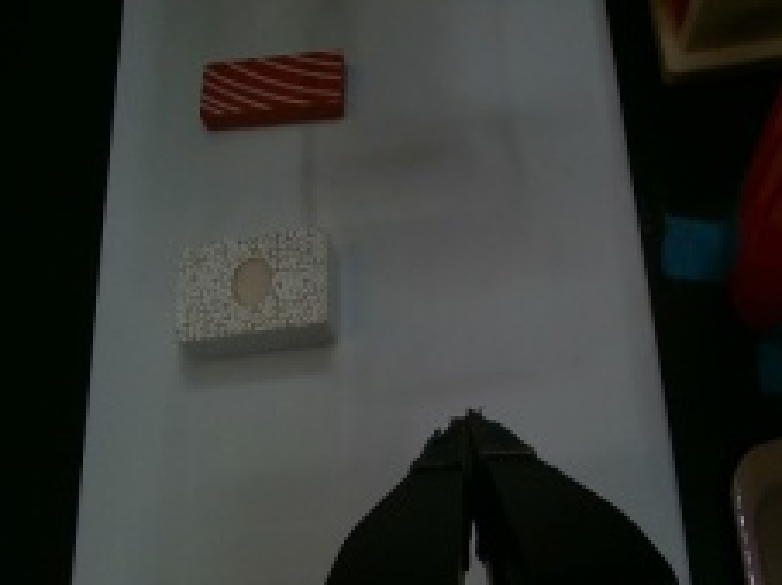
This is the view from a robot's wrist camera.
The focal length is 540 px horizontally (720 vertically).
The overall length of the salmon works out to 3 inches.
